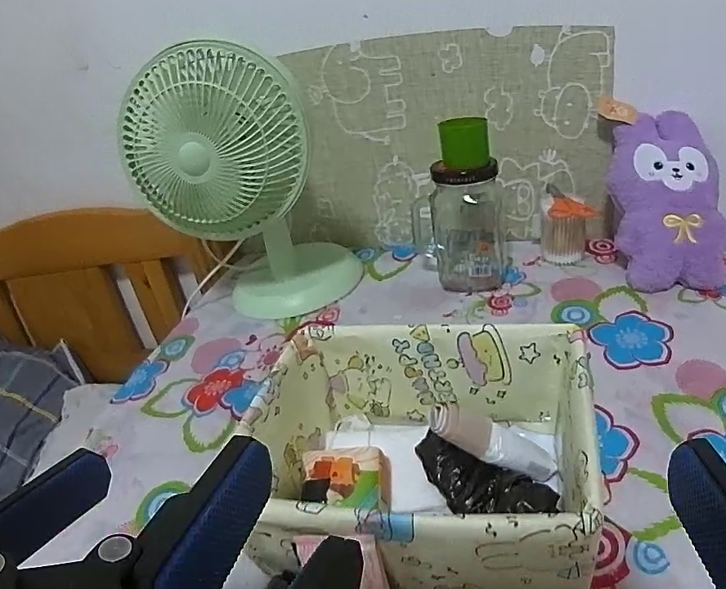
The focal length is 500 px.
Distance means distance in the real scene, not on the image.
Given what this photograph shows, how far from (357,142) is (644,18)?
0.41 meters

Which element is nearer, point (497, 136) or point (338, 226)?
point (497, 136)

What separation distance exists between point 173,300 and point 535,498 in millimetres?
740

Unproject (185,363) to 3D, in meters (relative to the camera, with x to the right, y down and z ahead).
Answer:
(-0.204, 0.077, 0.547)

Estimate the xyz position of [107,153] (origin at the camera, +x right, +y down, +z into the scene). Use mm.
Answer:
(-452, -237, 769)

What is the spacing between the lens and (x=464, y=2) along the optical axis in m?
0.53

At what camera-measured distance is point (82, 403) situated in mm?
712

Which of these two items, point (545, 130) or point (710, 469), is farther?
point (545, 130)

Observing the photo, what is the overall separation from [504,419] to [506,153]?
389 mm

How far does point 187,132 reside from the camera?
0.45 m

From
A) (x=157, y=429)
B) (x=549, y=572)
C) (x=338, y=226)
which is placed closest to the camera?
(x=549, y=572)

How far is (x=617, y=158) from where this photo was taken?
51.3 cm

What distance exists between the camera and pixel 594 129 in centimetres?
55.9

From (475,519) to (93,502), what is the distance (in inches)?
6.00

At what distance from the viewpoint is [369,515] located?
21.0cm

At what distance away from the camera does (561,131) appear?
57.4 centimetres

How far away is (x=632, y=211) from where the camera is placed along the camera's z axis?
493 mm
